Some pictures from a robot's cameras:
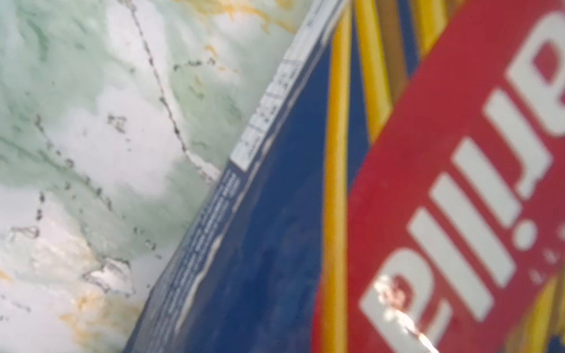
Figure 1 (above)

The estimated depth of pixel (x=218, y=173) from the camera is nine centimetres.
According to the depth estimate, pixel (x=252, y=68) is nine centimetres from the camera.
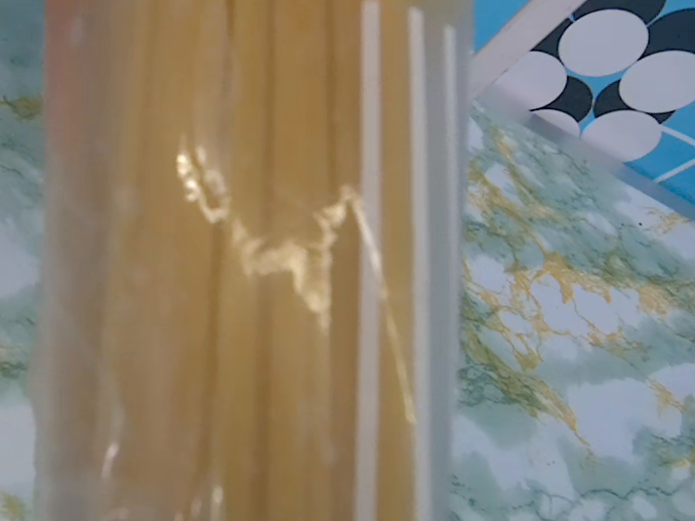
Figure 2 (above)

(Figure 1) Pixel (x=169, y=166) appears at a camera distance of nine centimetres.
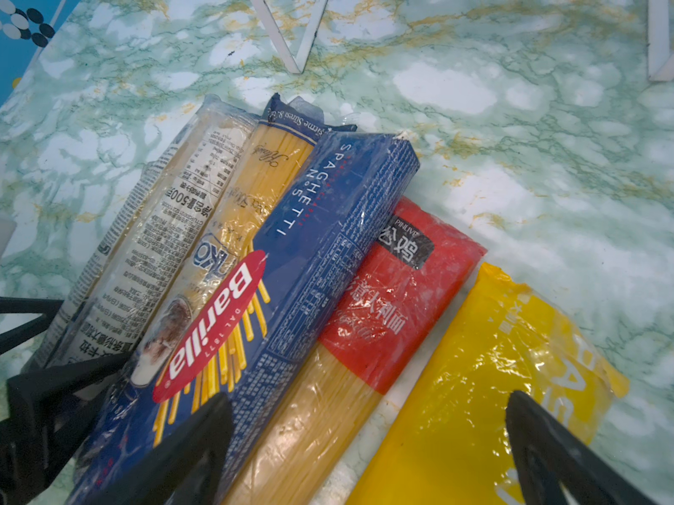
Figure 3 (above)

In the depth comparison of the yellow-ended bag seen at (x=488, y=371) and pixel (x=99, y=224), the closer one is the yellow-ended bag seen at (x=488, y=371).
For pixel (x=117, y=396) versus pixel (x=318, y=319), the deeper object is pixel (x=117, y=396).
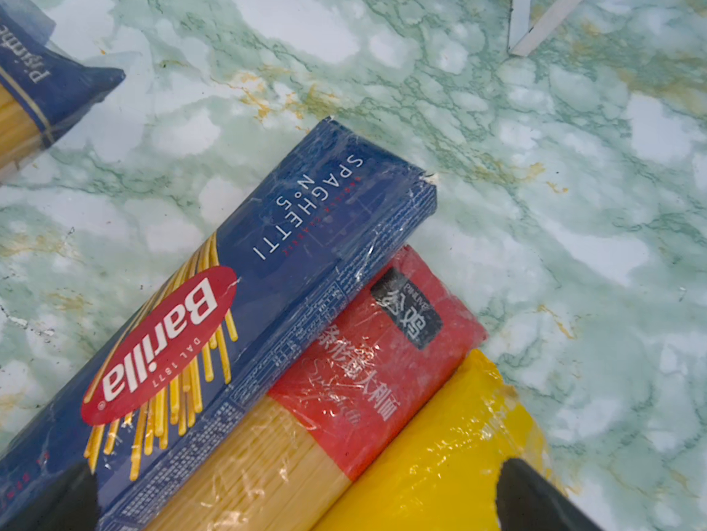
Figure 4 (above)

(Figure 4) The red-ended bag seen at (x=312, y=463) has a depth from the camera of twenty centimetres.
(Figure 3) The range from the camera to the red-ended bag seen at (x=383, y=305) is sixteen centimetres.
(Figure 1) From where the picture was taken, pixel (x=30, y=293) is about nine centimetres away.
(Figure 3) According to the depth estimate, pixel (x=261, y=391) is fourteen centimetres from the camera.
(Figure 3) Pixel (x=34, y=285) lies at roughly thirty-one centimetres from the camera.
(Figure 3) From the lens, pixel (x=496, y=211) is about eighteen centimetres away.
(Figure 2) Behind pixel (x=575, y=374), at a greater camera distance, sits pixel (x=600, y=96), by ten centimetres.
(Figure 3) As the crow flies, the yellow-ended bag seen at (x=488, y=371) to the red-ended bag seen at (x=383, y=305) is six centimetres.
